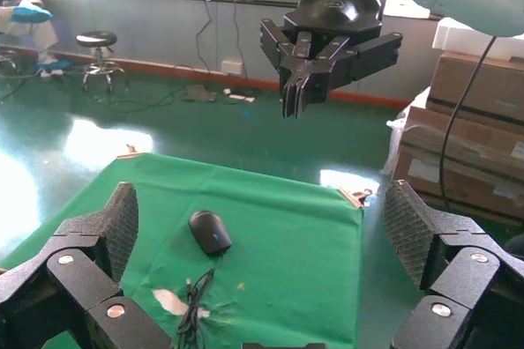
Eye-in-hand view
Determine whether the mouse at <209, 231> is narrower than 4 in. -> Yep.
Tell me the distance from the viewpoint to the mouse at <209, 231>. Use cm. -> Around 66.6 cm.
